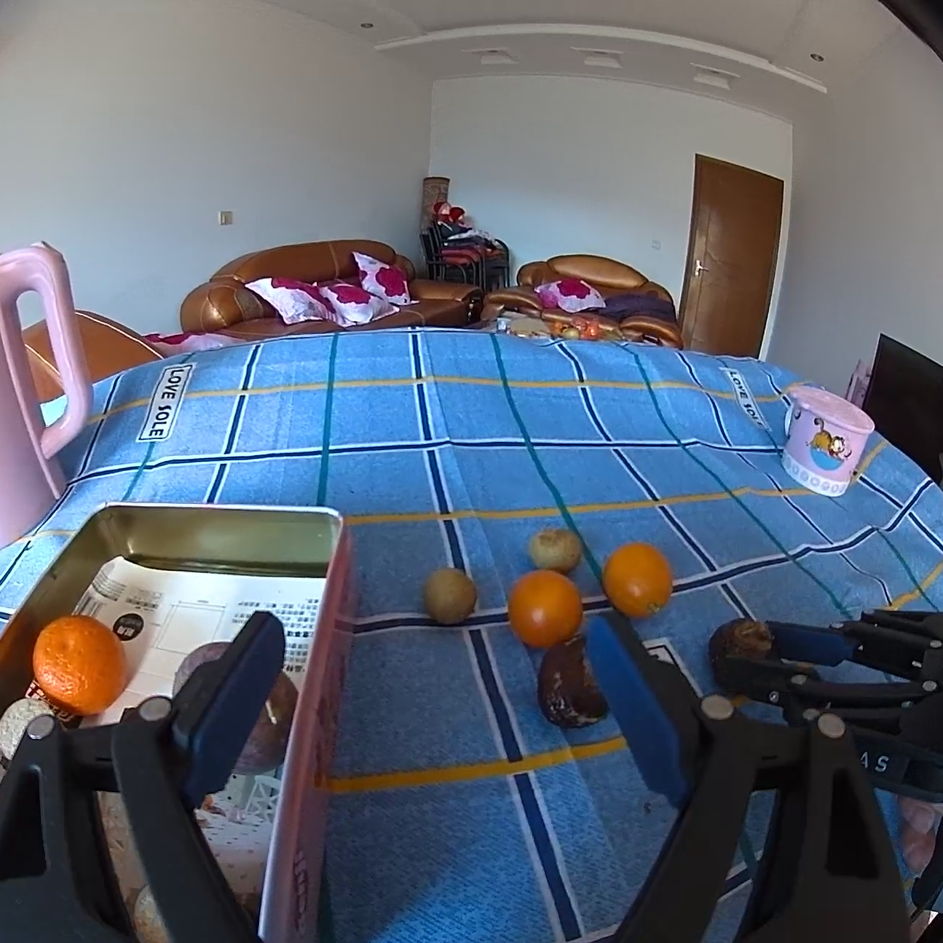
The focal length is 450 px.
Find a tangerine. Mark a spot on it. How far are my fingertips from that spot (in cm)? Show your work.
Where the fingertips would meet: pixel (433, 614), depth ≈ 13.1 cm
Tangerine: pixel (546, 609), depth ≈ 18.2 cm
Ahead = object depth − fingertip depth = 18.2 − 13.1 = 5.1 cm
Right of the fingertips ≈ 4.8 cm
Down from the fingertips ≈ 1.3 cm
Distance = √(ahead² + right² + down²) = √(5.1² + 4.8² + 1.3²) = 7.1 cm
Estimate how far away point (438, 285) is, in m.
3.23
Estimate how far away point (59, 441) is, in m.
0.26
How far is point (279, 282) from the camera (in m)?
2.03
